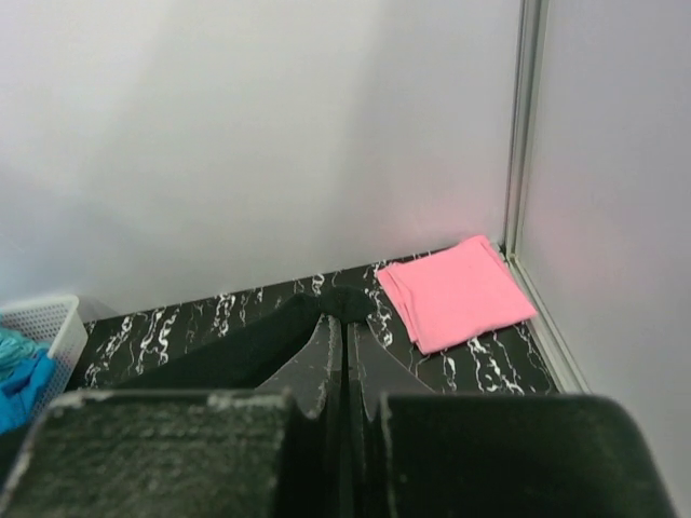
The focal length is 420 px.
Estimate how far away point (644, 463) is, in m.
0.031
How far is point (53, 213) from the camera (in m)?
0.764
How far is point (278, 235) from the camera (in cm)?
85.8
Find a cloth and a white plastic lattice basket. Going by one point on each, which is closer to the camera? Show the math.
Cloth: pixel (457, 294), depth ~ 81.4 cm
White plastic lattice basket: pixel (51, 321), depth ~ 92.6 cm
Compare the depths: 81.4 < 92.6
Answer: cloth
